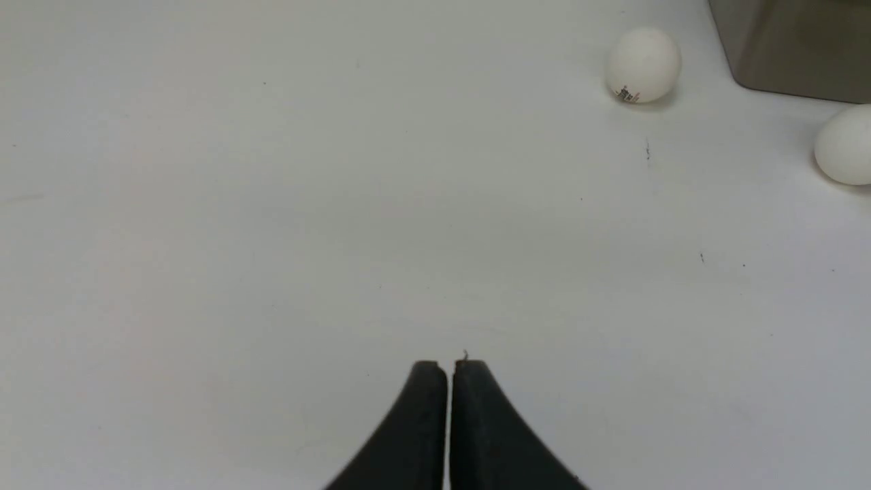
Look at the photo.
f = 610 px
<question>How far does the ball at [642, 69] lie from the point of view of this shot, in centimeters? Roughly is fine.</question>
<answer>32 cm from the camera.</answer>
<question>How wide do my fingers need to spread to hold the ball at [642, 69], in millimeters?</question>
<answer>Best guess: 39 mm.</answer>
